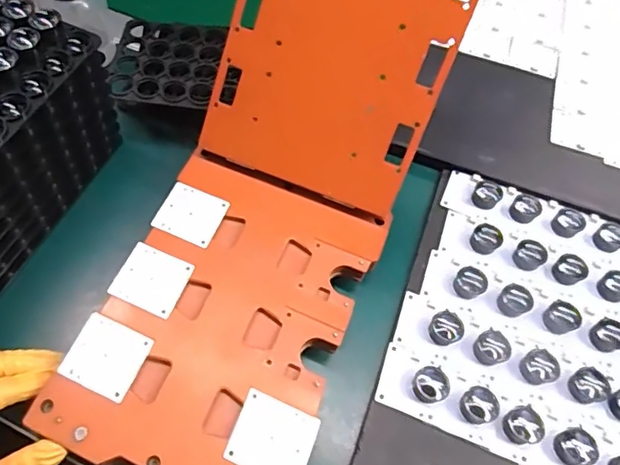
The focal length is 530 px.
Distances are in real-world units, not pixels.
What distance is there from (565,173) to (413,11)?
0.235 m

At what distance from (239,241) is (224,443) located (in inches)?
5.49

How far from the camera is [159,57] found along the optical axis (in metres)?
0.457

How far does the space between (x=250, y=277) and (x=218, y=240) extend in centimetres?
3.8

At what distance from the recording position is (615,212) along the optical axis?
0.490 m

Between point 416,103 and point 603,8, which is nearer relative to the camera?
point 416,103

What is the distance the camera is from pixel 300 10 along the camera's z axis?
1.207 ft

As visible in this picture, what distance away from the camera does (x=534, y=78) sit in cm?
55.0

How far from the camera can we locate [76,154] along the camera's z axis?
15.95 inches

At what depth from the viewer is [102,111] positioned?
0.414 m

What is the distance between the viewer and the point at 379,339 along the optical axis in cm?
40.9

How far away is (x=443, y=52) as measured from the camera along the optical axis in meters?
0.369

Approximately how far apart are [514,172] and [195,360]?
1.072ft

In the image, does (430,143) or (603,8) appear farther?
(603,8)

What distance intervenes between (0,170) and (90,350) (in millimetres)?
133

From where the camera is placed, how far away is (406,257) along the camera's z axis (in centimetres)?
44.5

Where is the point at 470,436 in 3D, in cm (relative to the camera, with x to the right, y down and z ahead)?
(10.4, 13.5, 38.4)

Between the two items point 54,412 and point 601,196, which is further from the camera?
point 601,196

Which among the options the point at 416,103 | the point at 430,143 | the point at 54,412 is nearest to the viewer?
the point at 54,412

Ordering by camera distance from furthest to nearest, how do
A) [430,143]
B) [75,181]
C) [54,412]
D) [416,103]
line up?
1. [430,143]
2. [75,181]
3. [416,103]
4. [54,412]

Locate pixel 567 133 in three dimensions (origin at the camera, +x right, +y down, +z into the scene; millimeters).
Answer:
(236, -94, 519)

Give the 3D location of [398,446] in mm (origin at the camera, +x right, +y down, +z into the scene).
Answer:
(56, 141, 376)

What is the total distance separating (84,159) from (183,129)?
4.03 inches
